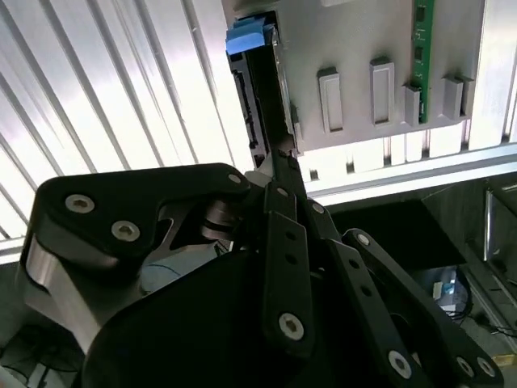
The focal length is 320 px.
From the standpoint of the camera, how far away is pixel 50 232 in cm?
7.1

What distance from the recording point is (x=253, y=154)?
17.3 cm

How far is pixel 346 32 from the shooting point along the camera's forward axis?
0.269m

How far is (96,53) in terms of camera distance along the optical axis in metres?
0.291

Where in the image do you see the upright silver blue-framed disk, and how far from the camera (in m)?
(259, 97), 0.156 m

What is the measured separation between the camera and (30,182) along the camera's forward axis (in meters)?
0.368

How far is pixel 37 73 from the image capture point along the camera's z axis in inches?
11.90

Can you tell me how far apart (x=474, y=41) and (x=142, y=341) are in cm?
33.9

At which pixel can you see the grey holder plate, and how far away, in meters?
(352, 41), 0.273 meters

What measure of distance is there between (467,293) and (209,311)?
4.388 feet

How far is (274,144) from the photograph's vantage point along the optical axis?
0.168 meters

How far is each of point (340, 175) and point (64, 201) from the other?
12.28 inches

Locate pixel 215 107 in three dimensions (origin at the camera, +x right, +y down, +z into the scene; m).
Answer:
(-0.041, -0.084, 0.317)

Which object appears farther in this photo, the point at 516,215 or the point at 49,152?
the point at 516,215

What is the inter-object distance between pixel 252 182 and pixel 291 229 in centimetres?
4.0

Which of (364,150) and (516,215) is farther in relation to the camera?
(516,215)

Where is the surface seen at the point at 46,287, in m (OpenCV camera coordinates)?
(-0.054, 0.025, 0.081)

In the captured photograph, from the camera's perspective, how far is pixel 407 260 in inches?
43.29
